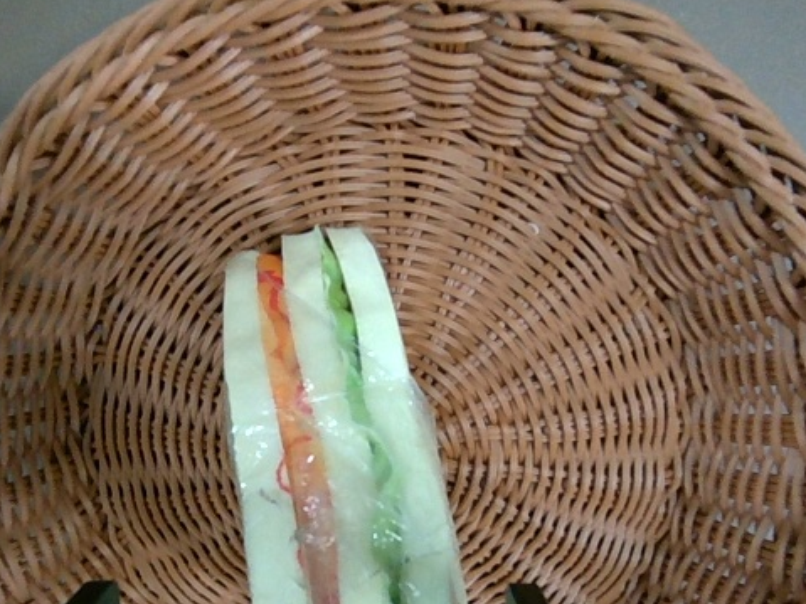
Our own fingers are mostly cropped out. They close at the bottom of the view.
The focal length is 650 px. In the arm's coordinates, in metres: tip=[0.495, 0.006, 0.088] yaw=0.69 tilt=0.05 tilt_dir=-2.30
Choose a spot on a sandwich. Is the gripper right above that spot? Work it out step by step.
Sandwich: at (347, 529)
Going straight down, the gripper lands at: (317, 592)
Error right in the picture ~ 0.009 m
Error up in the picture ~ 0.021 m
Picture right, in the arm's axes = (cos(yaw), sin(yaw)) = (cos(0.69), sin(0.69)) = (0.771, 0.637)
Picture up, in the arm's axes = (-sin(yaw), cos(yaw)) = (-0.637, 0.771)
Move = error right * picture right + error up * picture up = 0.009 * (0.771, 0.637) + 0.021 * (-0.637, 0.771) = (-0.006, 0.022) m
New position = tip + move = (0.495, 0.006) + (-0.006, 0.022) = (0.489, 0.028) m
Length of the move = sqrt((-0.006)**2 + 0.022**2) = 0.023 m
Lined up (within 0.02 m)? 0.023 >= 0.02, so no
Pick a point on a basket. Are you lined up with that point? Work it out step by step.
Basket: at (631, 275)
Going straight down, the gripper lands at: (317, 592)
Error right in the picture ~ 0.098 m
Error up in the picture ~ 0.077 m
Picture right, in the arm's axes = (cos(yaw), sin(yaw)) = (cos(0.69), sin(0.69)) = (0.771, 0.637)
Picture up, in the arm's axes = (-sin(yaw), cos(yaw)) = (-0.637, 0.771)
Move = error right * picture right + error up * picture up = 0.098 * (0.771, 0.637) + 0.077 * (-0.637, 0.771) = (0.027, 0.122) m
New position = tip + move = (0.495, 0.006) + (0.027, 0.122) = (0.522, 0.128) m
Length of the move = sqrt(0.027**2 + 0.122**2) = 0.125 m
Lined up (within 0.02 m)? 0.125 >= 0.02, so no
